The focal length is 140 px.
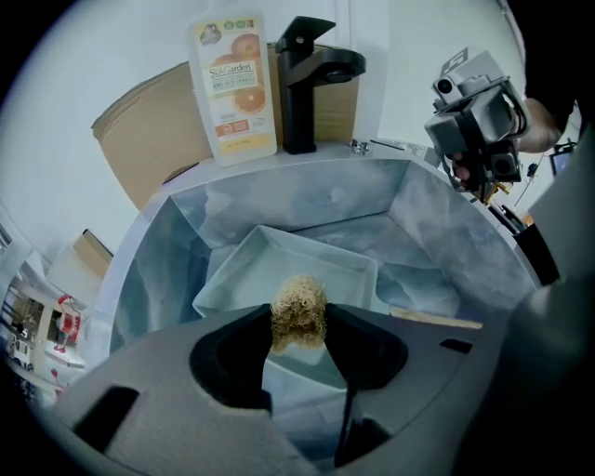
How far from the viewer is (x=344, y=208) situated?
264 millimetres

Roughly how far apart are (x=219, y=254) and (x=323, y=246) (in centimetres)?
19.3

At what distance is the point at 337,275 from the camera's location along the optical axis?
0.21 metres

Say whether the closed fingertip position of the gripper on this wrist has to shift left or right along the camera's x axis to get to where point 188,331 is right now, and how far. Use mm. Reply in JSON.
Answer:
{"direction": "left", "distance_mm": 55}

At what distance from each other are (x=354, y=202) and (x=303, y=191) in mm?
111

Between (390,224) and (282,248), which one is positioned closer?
(282,248)

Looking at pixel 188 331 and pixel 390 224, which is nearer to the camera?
pixel 188 331

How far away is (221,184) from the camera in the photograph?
0.17 meters

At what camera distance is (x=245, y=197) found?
0.642ft

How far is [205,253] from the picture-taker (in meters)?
0.23

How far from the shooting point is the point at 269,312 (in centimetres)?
8.5

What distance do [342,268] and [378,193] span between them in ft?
0.56

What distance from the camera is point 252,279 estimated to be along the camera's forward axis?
210 mm

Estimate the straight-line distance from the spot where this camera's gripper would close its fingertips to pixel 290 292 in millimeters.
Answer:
27

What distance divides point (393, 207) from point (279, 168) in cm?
27.1

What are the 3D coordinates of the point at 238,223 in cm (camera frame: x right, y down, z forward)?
(-10.0, -2.1, 22.8)

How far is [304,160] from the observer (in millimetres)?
184

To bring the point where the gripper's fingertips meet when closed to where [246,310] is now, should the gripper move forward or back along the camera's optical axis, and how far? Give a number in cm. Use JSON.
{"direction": "back", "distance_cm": 3.2}

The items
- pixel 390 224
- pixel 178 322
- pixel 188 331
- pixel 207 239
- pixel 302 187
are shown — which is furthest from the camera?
pixel 390 224

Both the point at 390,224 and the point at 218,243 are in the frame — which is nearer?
the point at 218,243

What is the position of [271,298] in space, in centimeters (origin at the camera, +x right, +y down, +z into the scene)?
(-3.7, 9.0, 18.9)

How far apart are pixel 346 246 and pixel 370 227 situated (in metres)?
0.08

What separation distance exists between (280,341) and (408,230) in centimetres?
31.5

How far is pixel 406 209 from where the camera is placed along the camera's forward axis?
24.9cm

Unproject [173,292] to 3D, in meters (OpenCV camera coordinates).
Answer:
(-0.148, 0.068, 0.129)

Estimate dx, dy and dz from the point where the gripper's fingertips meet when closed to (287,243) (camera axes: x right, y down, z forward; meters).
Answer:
(-0.024, -0.041, 0.125)

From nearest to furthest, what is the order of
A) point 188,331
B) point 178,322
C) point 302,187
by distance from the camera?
point 188,331 → point 178,322 → point 302,187
